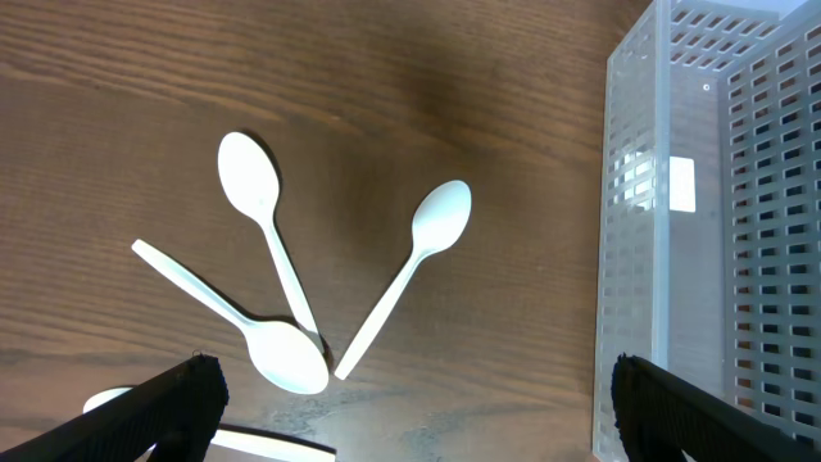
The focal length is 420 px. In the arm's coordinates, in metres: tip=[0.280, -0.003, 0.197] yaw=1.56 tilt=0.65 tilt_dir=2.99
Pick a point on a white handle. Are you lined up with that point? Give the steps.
White handle: pixel (377, 316)
Where the gripper would land if lowered vertically: (380, 331)
Gap right in the image ≈ -0.003 m
Gap up in the image ≈ 0.011 m
Image right, in the arm's axes = (cos(yaw), sin(yaw)) = (cos(1.56), sin(1.56)) = (0.011, 1.000)
Image up, in the arm's axes = (-sin(yaw), cos(yaw)) = (-1.000, 0.011)
Move = gap right * image right + gap up * image up = -0.003 * (0.011, 1.000) + 0.011 * (-1.000, 0.011) = (-0.011, -0.003) m
New position = tip + move = (0.280, -0.003) + (-0.011, -0.003) = (0.269, -0.006) m
Distance to move = sqrt((-0.011)^2 + (-0.003)^2) = 0.011 m
Lined up (within 0.02 m)? 0.011 < 0.02, so yes
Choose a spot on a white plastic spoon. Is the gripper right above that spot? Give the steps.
White plastic spoon: pixel (443, 212)
Where the gripper would land if lowered vertically: (380, 331)
Gap right in the image ≈ 0.044 m
Gap up in the image ≈ 0.087 m
Image right, in the arm's axes = (cos(yaw), sin(yaw)) = (cos(1.56), sin(1.56)) = (0.011, 1.000)
Image up, in the arm's axes = (-sin(yaw), cos(yaw)) = (-1.000, 0.011)
Move = gap right * image right + gap up * image up = 0.044 * (0.011, 1.000) + 0.087 * (-1.000, 0.011) = (-0.087, 0.045) m
New position = tip + move = (0.280, -0.003) + (-0.087, 0.045) = (0.193, 0.042) m
Distance to move = sqrt((-0.087)^2 + 0.045^2) = 0.098 m
Lined up (within 0.02 m)? 0.098 >= 0.02, so no
